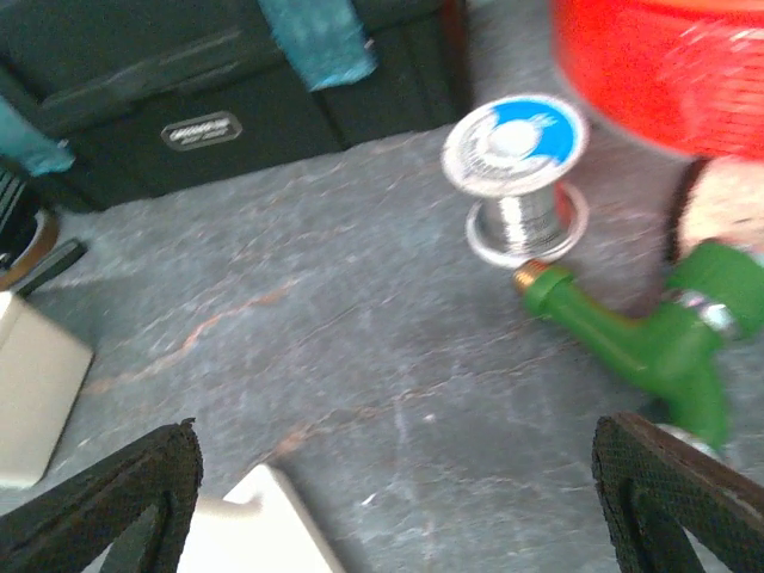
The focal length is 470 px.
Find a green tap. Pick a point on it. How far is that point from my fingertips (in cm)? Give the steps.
Where the fingertips would meet: at (383, 444), depth ≈ 9.6 cm
Green tap: at (712, 305), depth ≈ 17.5 cm
Ahead = object depth - fingertip depth = 17.5 - 9.6 = 7.9 cm
Right of the fingertips ≈ 12.7 cm
Down from the fingertips ≈ -2.5 cm
Distance = √(ahead² + right² + down²) = √(7.9² + 12.7² + (-2.5)²) = 15.2 cm
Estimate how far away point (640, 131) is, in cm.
25.6
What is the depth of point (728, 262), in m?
0.177
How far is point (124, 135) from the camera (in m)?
0.340
